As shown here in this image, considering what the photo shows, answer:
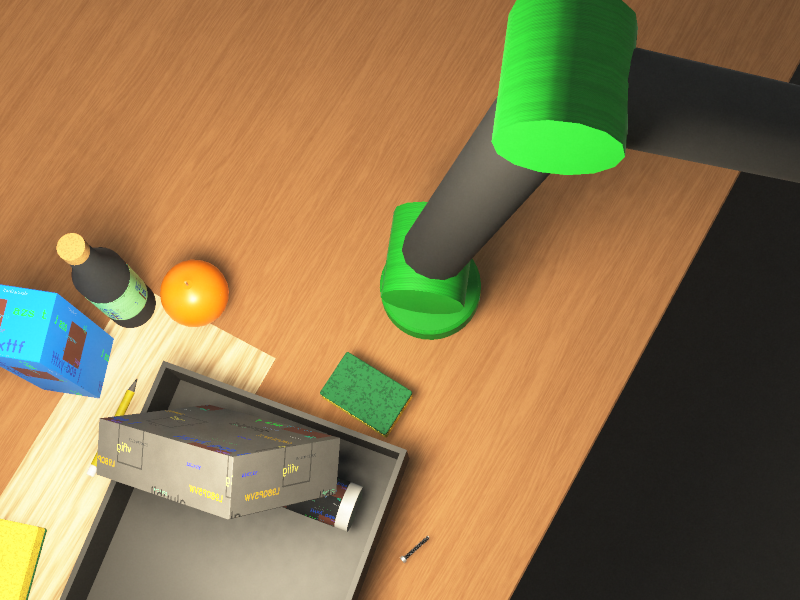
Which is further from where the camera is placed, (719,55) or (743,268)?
(743,268)

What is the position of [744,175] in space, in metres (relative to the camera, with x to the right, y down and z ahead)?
(0.722, -0.261, 2.348)

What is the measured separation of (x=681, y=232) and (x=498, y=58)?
0.327 meters

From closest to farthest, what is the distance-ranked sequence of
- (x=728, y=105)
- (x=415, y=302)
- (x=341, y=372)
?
(x=728, y=105), (x=415, y=302), (x=341, y=372)

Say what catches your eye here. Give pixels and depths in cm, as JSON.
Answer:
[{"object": "bottle", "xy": [107, 281], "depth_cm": 123.4}, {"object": "box", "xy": [52, 342], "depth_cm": 118.6}]

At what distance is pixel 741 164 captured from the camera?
0.829 metres

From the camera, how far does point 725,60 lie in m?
1.442

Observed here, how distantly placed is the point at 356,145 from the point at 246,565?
537 millimetres

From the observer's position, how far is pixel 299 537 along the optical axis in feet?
4.269

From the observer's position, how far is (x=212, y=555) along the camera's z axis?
4.266 feet

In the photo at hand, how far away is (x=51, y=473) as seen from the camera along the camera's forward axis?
4.388ft

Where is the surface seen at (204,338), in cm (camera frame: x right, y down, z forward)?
(-24.0, 4.7, 137.3)

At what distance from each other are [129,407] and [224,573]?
0.760 feet

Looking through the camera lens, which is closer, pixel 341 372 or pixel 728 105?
pixel 728 105

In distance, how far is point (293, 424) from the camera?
4.386ft

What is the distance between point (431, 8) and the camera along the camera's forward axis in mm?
1481

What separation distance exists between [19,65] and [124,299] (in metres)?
0.415

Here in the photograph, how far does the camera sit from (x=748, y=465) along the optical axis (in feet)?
7.180
